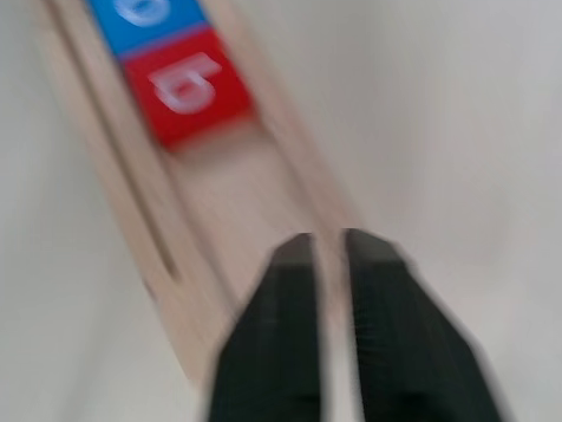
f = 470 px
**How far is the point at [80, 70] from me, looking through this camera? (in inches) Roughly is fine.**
Estimated at 6 in.

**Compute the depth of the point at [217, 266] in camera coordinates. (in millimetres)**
The point at [217, 266] sits about 137 mm away.

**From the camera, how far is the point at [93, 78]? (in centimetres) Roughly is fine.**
The camera is 15 cm from the point at [93, 78].

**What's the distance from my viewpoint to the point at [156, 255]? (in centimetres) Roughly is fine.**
Its depth is about 13 cm.

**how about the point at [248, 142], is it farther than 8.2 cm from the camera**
yes

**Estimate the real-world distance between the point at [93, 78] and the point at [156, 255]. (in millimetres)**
Looks like 61 mm.

